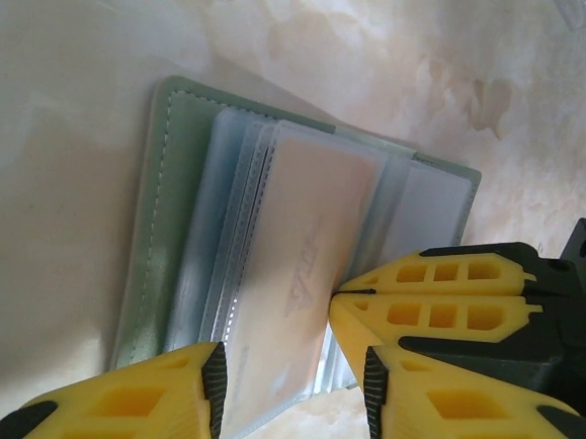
* **closer to camera (point <483, 142> vs point <71, 66>):** point <71, 66>
* **point <308, 343> vs point <150, 244> closest:** point <150, 244>
* **lens-to-card holder at <169, 195> distance:** 9.8cm
* **range to point <253, 240>:** 10.6cm
* **true distance the card holder at <169, 195> to point <81, 62>:** 3.4cm
* **point <81, 62> observed depth:** 8.0cm
